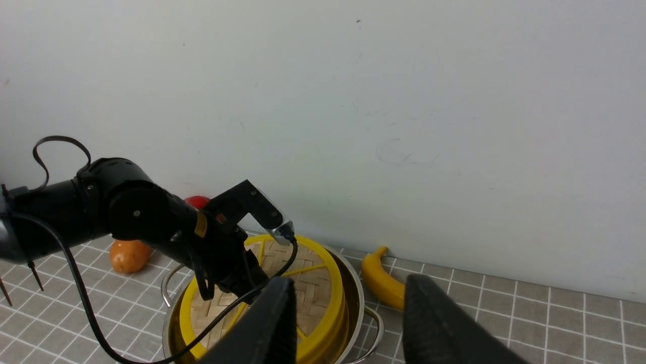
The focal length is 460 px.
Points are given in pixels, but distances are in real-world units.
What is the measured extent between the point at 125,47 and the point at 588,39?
612mm

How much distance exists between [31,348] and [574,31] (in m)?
0.87

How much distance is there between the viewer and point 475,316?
0.67 m

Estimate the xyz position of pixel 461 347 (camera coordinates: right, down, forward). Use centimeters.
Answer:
(2.3, 2.8, 8.2)

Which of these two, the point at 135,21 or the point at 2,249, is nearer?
the point at 2,249

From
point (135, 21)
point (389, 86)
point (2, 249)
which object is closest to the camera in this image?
point (2, 249)

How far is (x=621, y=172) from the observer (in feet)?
1.82

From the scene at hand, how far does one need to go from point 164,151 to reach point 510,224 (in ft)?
1.91

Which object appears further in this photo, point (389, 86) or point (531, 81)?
point (389, 86)

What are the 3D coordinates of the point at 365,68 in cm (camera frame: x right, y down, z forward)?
(4.1, -15.4, 57.8)

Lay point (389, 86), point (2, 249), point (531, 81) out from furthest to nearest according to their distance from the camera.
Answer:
1. point (389, 86)
2. point (531, 81)
3. point (2, 249)

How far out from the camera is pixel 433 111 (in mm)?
587

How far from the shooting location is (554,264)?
678 millimetres

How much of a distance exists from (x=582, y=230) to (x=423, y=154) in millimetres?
238

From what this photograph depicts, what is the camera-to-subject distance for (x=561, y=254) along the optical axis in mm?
664

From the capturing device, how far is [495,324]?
25.96 inches

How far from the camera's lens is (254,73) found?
25.10 inches

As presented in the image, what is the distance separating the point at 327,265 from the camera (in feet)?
2.15

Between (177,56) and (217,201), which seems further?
(177,56)

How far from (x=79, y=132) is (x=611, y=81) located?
84.8 cm

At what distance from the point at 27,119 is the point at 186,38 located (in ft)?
1.51

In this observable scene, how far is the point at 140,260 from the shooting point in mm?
805

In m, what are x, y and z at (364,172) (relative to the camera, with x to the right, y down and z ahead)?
(0.048, -0.027, 0.691)
